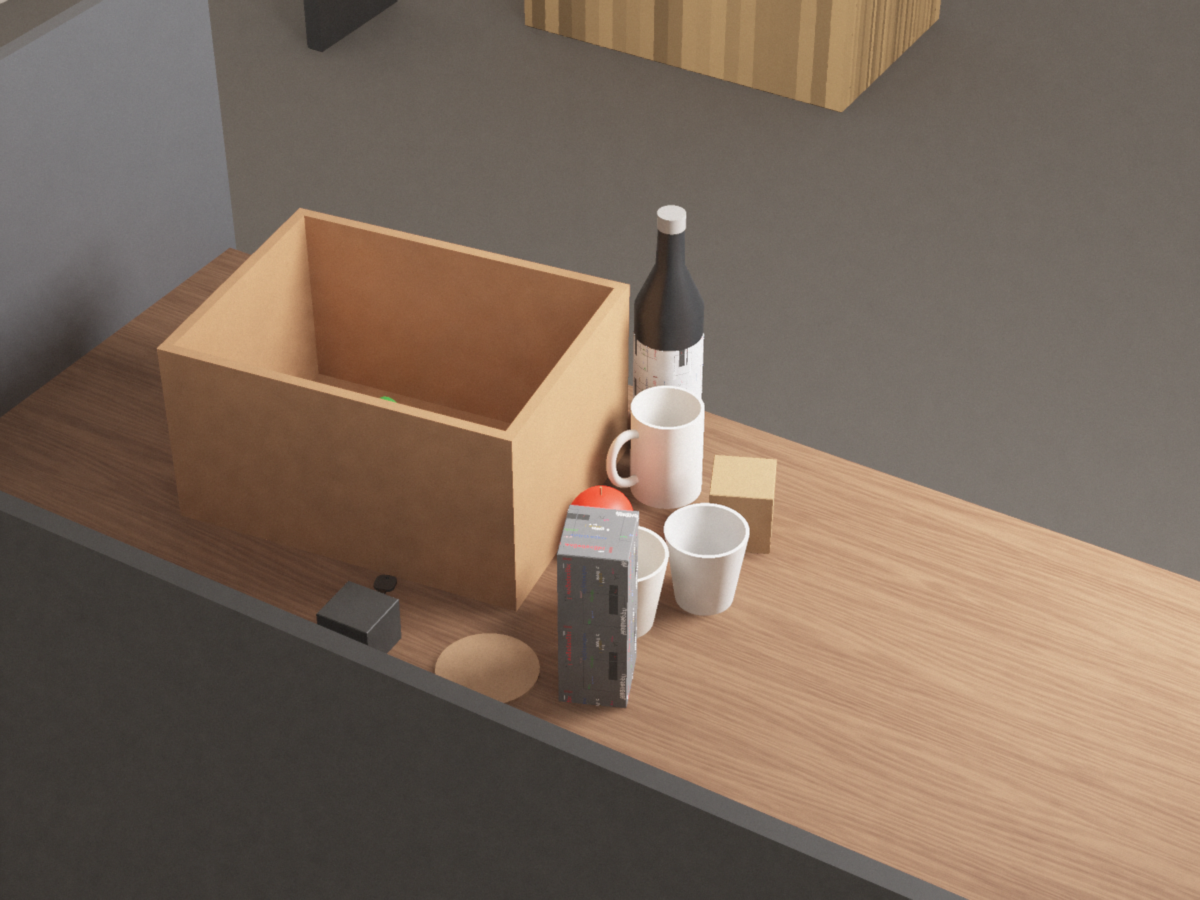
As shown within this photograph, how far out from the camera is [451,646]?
223.4 centimetres

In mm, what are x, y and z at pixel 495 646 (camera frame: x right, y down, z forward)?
(-105, 198, 2234)

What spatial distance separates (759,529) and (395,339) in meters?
0.493

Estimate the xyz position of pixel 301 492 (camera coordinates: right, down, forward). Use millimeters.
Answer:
(-311, 44, 2309)

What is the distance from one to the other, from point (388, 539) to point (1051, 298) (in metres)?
2.179

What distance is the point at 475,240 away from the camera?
431.7 centimetres

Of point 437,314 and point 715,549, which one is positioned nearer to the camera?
point 715,549

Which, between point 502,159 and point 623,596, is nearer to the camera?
point 623,596

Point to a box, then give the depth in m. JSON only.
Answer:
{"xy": [747, 495], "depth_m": 2.314}

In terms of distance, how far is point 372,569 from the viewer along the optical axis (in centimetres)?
233.3

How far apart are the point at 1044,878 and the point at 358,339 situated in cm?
101.6

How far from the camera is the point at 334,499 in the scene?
229.5 cm

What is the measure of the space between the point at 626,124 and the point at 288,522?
2.491 meters

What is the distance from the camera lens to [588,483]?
240.2 centimetres

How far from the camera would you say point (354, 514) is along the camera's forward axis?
2.296 metres

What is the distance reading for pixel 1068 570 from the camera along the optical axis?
233.6 centimetres

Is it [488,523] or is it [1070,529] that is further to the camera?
[1070,529]

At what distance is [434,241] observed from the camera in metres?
2.436
